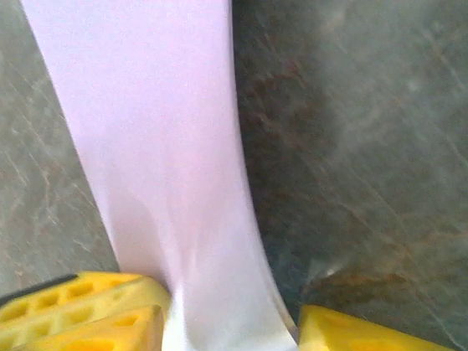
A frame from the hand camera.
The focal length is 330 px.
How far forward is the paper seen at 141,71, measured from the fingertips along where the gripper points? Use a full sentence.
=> Moving straight along its axis, the tool tip reaches the level of the paper seen at 141,71 after 3.7 cm.
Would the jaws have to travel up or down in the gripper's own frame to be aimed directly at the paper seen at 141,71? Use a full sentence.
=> In the gripper frame, the vertical direction toward the paper seen at 141,71 is up.
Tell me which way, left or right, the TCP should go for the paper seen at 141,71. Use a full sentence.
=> Relative to my fingers, the paper seen at 141,71 is on my left.
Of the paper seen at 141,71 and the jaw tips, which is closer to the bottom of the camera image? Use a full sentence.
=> The jaw tips are closer to the bottom edge than the paper seen at 141,71.
